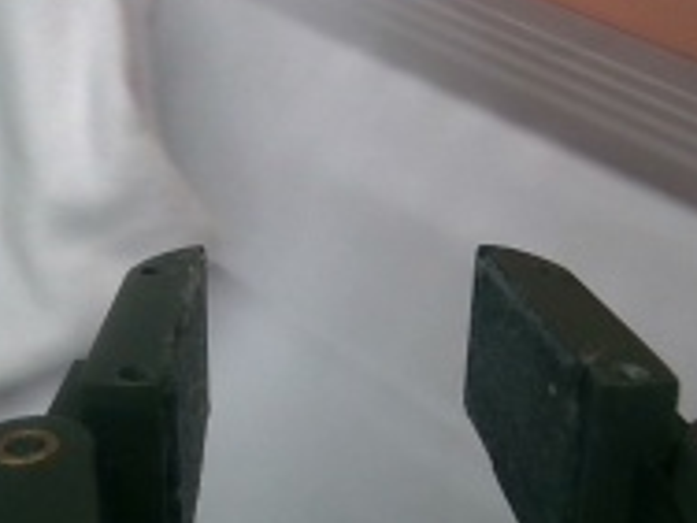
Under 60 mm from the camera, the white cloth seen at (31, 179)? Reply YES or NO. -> NO
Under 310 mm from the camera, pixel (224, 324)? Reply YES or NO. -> YES
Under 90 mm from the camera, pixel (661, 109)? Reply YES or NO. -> NO
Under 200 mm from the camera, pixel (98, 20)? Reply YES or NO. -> YES
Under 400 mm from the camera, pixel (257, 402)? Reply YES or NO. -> YES
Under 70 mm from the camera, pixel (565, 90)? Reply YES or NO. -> NO
